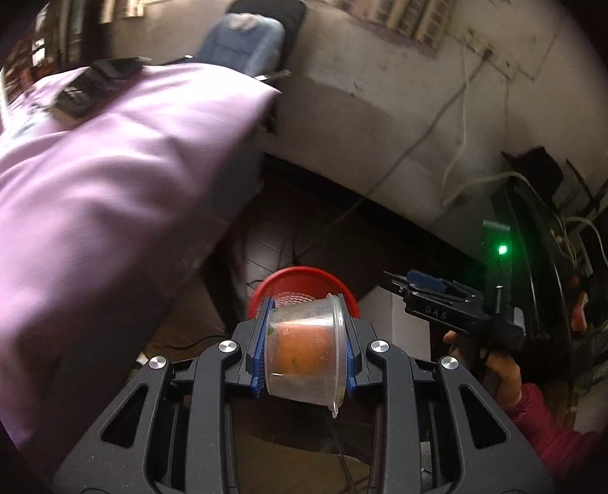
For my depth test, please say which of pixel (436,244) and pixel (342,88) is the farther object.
Pixel (436,244)
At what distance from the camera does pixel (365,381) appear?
6.4 cm
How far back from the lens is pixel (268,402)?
61.3 cm
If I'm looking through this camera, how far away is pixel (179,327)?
68.2 cm
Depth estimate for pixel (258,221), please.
95.3 cm
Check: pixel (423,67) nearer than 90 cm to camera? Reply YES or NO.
YES
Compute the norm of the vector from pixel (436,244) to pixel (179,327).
114.2 cm
